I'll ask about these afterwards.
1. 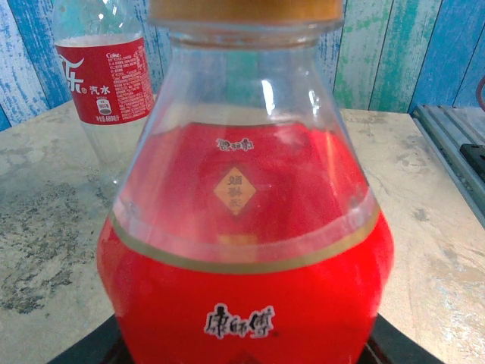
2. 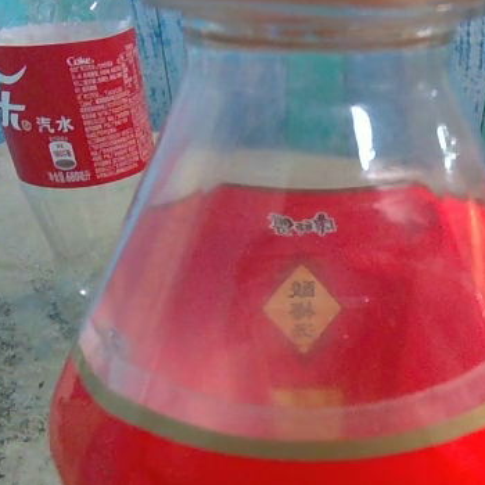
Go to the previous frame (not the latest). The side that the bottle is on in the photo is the left.
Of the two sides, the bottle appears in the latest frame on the left.
